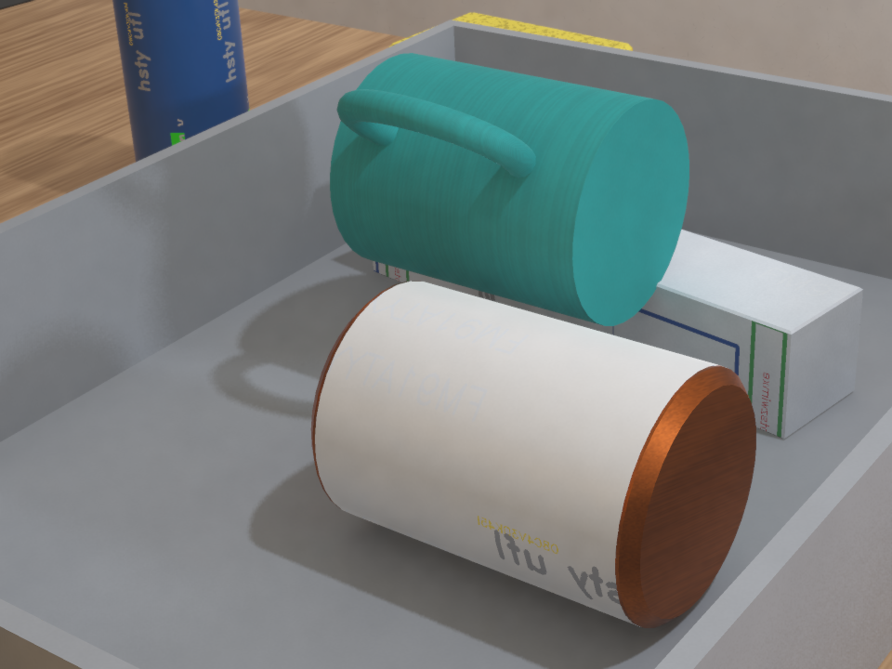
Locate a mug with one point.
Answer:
[521,203]

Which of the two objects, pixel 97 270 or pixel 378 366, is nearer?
pixel 378 366

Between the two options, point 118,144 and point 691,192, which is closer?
point 691,192

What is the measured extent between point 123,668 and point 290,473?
7.79 inches

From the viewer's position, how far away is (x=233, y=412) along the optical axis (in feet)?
1.847

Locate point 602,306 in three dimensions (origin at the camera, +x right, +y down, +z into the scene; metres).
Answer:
(0.050, -0.009, 0.518)

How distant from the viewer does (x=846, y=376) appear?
54.8 centimetres

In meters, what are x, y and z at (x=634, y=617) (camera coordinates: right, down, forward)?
(0.050, 0.075, 0.426)

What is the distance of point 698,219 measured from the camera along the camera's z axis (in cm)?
67.4

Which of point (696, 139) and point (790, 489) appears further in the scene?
point (696, 139)

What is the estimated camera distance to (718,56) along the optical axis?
3.430 ft

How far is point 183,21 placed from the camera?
0.673 m

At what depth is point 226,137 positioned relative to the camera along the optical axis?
0.607 metres

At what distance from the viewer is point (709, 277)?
0.549 meters

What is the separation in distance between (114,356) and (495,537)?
20.8 cm

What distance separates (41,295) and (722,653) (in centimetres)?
30.3

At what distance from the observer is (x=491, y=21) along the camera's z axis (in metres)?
0.835

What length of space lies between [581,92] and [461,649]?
0.601 feet
